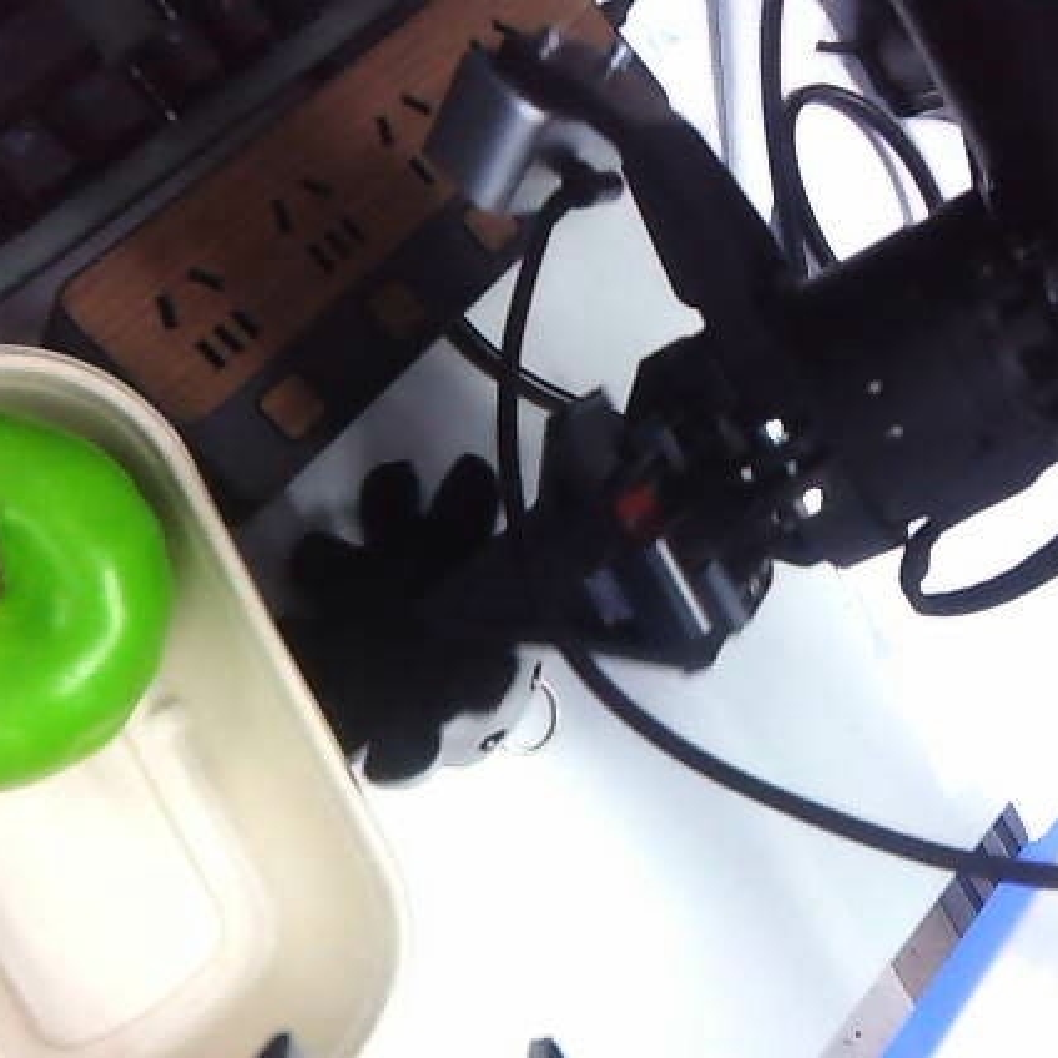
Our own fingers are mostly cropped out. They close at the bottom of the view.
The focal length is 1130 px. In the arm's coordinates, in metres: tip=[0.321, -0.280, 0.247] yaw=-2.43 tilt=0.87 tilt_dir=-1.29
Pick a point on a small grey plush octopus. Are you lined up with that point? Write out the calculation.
Small grey plush octopus: at (415, 640)
Going straight down, the gripper lands at: (88, 947)
Gap right in the picture ≈ 0.064 m
Gap up in the picture ≈ 0.077 m
Picture right, in the arm's axes = (cos(yaw), sin(yaw)) = (cos(-2.43), sin(-2.43)) = (-0.757, -0.653)
Picture up, in the arm's axes = (-sin(yaw), cos(yaw)) = (0.653, -0.757)
Move = gap right * picture right + gap up * picture up = 0.064 * (-0.757, -0.653) + 0.077 * (0.653, -0.757) = (0.002, -0.100) m
New position = tip + move = (0.321, -0.280) + (0.002, -0.100) = (0.323, -0.380) m
Length of the move = sqrt(0.002^2 + (-0.100)^2) = 0.100 m
Lined up (within 0.02 m)? 0.100 >= 0.02, so no
